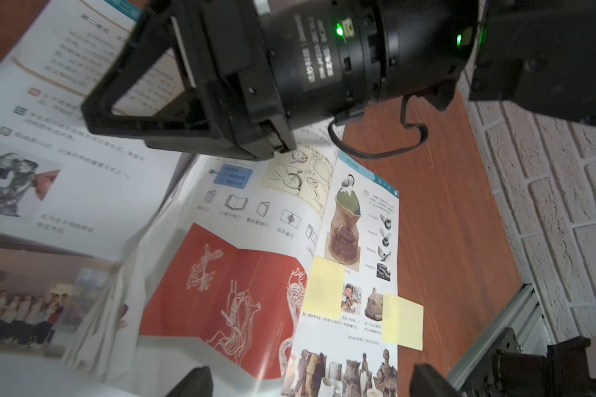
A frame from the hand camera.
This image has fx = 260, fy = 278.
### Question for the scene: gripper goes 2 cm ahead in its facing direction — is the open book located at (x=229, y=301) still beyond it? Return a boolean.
true

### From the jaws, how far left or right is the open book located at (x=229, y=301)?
left: 5.0 cm

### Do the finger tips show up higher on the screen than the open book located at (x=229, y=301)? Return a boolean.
false

